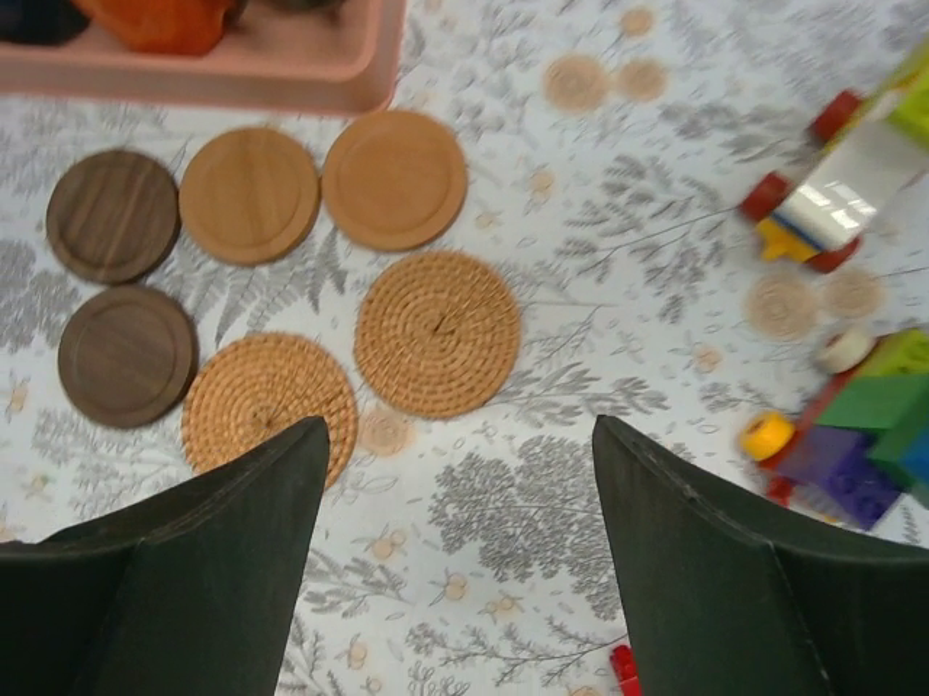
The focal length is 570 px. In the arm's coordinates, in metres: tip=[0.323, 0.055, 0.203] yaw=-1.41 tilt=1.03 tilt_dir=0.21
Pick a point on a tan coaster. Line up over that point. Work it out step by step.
Tan coaster: at (437, 334)
Going straight down, the gripper lands at: (489, 438)
Error right in the picture ≈ -0.030 m
Error up in the picture ≈ 0.061 m
Picture right, in the arm's axes = (cos(yaw), sin(yaw)) = (cos(-1.41), sin(-1.41)) = (0.160, -0.987)
Picture up, in the arm's axes = (-sin(yaw), cos(yaw)) = (0.987, 0.160)
Move = error right × picture right + error up × picture up = -0.030 × (0.160, -0.987) + 0.061 × (0.987, 0.160) = (0.055, 0.039) m
Target = tip + move = (0.323, 0.055) + (0.055, 0.039) = (0.378, 0.094) m
Distance to move = √(0.055² + 0.039²) = 0.067 m
Already lined up (within 0.02 m)? 0.067 ≥ 0.02, so no
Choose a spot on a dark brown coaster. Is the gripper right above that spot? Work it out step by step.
Dark brown coaster: at (127, 354)
Going straight down, the gripper lands at: (489, 438)
Error right in the picture ≈ -0.223 m
Error up in the picture ≈ 0.050 m
Picture right, in the arm's axes = (cos(yaw), sin(yaw)) = (cos(-1.41), sin(-1.41)) = (0.160, -0.987)
Picture up, in the arm's axes = (-sin(yaw), cos(yaw)) = (0.987, 0.160)
Move = error right × picture right + error up × picture up = -0.223 × (0.160, -0.987) + 0.050 × (0.987, 0.160) = (0.014, 0.228) m
Target = tip + move = (0.323, 0.055) + (0.014, 0.228) = (0.337, 0.283) m
Distance to move = √(0.014² + 0.228²) = 0.228 m
Lined up (within 0.02 m)? 0.228 ≥ 0.02, so no
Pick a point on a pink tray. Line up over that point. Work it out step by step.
Pink tray: at (292, 61)
Going straight down, the gripper lands at: (489, 438)
Error right in the picture ≈ -0.120 m
Error up in the picture ≈ 0.230 m
Picture right, in the arm's axes = (cos(yaw), sin(yaw)) = (cos(-1.41), sin(-1.41)) = (0.160, -0.987)
Picture up, in the arm's axes = (-sin(yaw), cos(yaw)) = (0.987, 0.160)
Move = error right × picture right + error up × picture up = -0.120 × (0.160, -0.987) + 0.230 × (0.987, 0.160) = (0.208, 0.155) m
Target = tip + move = (0.323, 0.055) + (0.208, 0.155) = (0.531, 0.210) m
Distance to move = √(0.208² + 0.155²) = 0.259 m
Already lined up (within 0.02 m)? 0.259 ≥ 0.02, so no
